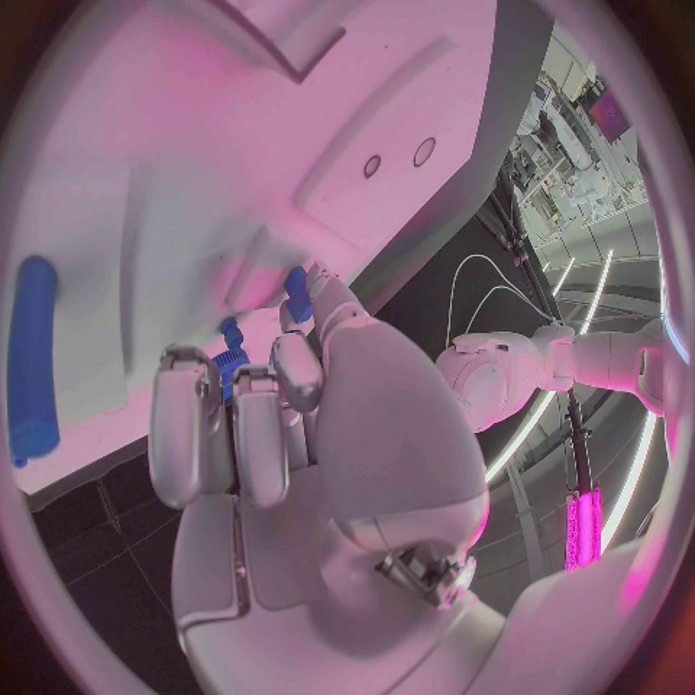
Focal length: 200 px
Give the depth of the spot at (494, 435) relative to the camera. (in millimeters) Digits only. 940
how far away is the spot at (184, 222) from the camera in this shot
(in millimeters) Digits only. 56
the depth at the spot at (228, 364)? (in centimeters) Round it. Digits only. 15
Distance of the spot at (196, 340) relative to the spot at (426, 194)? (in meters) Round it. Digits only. 0.23
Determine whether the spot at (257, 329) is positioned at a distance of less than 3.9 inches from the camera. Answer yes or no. No.
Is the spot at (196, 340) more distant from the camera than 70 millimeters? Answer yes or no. Yes.
